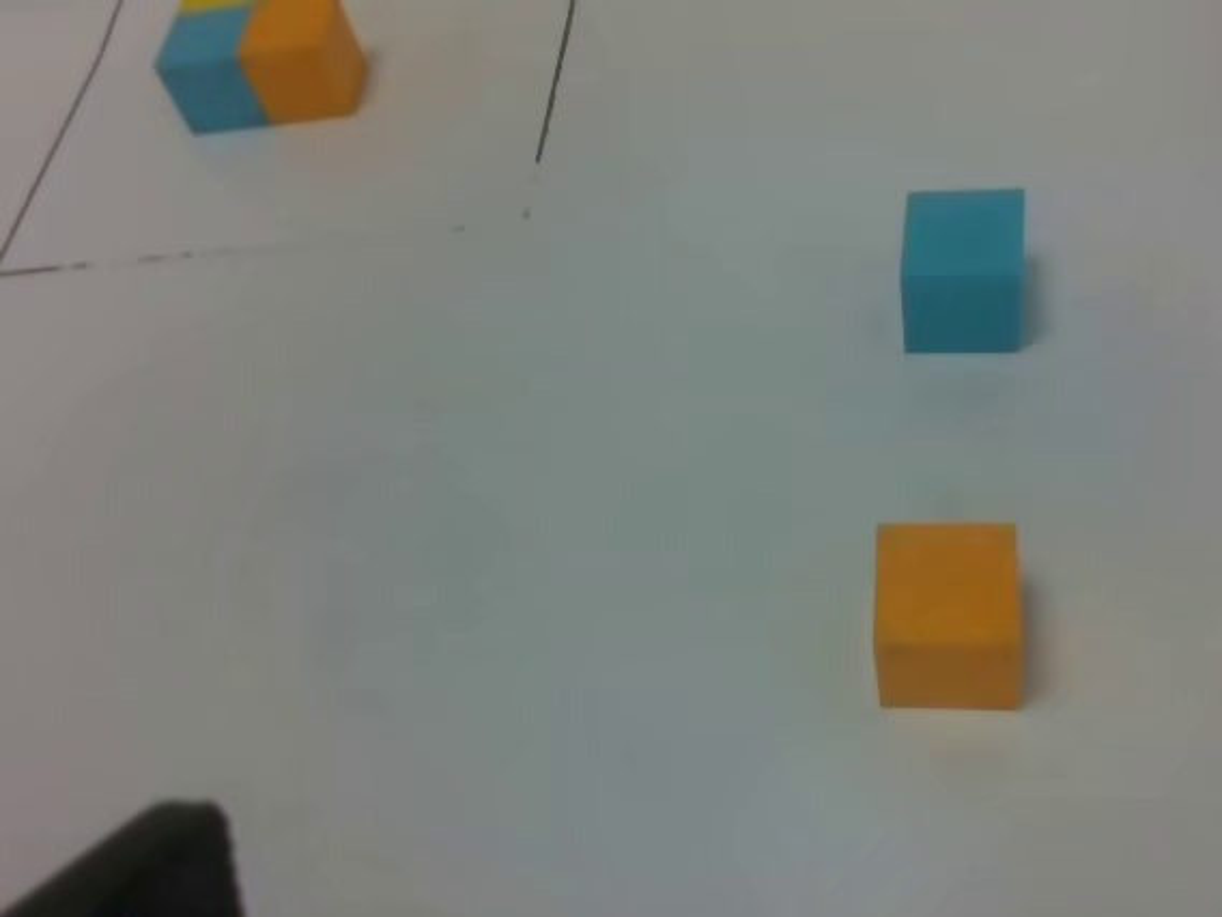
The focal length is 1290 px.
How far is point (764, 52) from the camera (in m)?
0.594
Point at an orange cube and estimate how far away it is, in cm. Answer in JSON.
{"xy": [947, 612], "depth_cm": 36.0}
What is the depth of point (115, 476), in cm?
49.6
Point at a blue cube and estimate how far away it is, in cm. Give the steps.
Position in the image: (964, 267)
Edge pixels: (962, 190), (962, 351)
Span in pixels = 351 - 190 = 161 px
Real span: about 5.6 cm
Depth = focal length * real span / span in pixels = 1290 * 5.6 / 161 = 44.9 cm
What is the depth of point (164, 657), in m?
0.441
